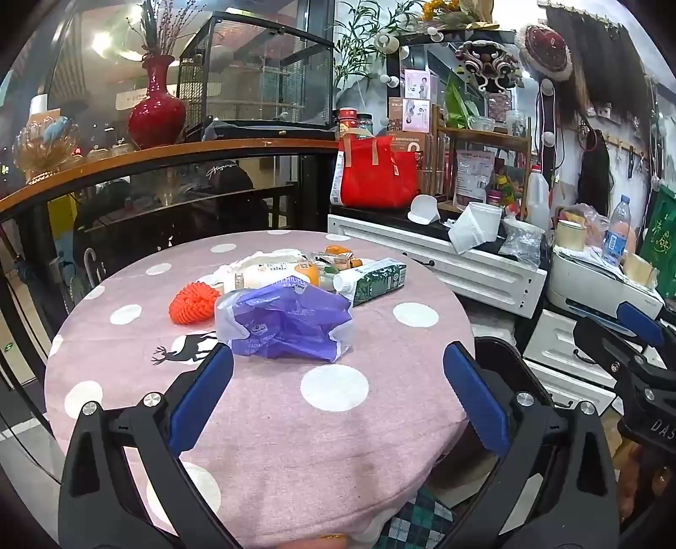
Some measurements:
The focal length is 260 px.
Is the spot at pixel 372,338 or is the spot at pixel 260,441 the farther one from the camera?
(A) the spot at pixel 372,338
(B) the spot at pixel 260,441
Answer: A
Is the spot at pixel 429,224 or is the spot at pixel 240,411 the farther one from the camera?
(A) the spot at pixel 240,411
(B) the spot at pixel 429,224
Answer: B
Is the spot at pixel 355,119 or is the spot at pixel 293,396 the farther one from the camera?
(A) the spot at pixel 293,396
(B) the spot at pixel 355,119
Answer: B
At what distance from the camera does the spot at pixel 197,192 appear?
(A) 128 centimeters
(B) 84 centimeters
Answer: A
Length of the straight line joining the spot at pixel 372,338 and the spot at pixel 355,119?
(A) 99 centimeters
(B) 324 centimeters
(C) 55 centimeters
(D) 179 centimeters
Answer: A
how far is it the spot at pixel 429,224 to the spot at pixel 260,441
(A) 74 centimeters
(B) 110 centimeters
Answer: A
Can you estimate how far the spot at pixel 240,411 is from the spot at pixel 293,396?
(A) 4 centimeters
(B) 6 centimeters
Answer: B
